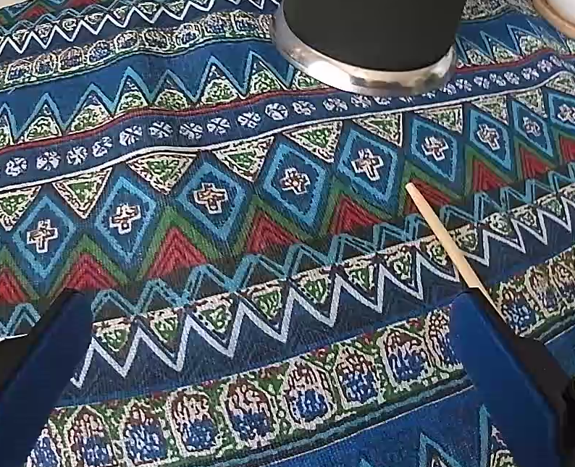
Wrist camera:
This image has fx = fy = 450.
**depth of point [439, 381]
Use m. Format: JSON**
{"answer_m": 0.150}

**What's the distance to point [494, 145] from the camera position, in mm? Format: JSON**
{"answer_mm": 214}

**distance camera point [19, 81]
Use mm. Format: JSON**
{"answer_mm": 215}

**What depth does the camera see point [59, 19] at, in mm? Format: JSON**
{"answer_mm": 243}

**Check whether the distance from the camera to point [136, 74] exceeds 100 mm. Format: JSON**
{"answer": true}

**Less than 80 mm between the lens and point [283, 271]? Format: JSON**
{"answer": false}

